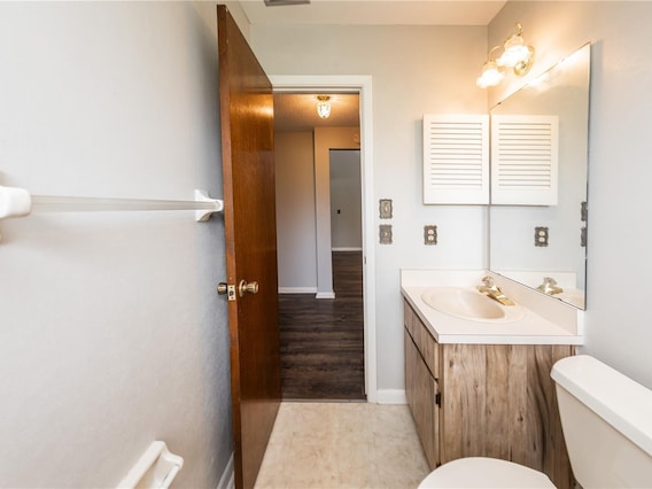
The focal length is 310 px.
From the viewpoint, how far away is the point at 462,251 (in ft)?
6.30

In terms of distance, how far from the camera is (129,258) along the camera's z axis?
780mm

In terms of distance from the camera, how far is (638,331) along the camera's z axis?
0.93 m

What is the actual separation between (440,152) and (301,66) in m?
0.99

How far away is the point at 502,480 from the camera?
36.4 inches

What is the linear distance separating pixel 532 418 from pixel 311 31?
7.39 feet

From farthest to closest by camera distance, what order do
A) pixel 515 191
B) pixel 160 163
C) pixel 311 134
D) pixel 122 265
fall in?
1. pixel 311 134
2. pixel 515 191
3. pixel 160 163
4. pixel 122 265

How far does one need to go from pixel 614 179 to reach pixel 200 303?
1.52 meters

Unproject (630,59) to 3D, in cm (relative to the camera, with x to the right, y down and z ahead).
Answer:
(95, -58, 95)

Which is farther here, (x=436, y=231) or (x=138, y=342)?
(x=436, y=231)

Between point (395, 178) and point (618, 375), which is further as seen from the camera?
point (395, 178)

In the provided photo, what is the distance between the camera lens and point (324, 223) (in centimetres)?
434

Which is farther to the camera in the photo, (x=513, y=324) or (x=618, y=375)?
(x=513, y=324)

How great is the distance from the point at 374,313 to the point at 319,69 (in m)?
1.55

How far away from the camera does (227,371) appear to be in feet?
4.70

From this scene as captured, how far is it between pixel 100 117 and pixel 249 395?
1.14 meters

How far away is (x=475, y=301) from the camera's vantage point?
1723 mm

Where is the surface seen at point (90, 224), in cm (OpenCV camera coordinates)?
(-50, -4, 66)

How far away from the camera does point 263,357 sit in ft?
5.13

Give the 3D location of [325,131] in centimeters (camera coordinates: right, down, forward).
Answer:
(0, -151, 413)

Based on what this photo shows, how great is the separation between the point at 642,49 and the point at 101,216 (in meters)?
1.55

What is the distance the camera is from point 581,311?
116 cm

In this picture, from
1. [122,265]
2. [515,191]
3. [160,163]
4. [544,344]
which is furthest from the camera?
[515,191]
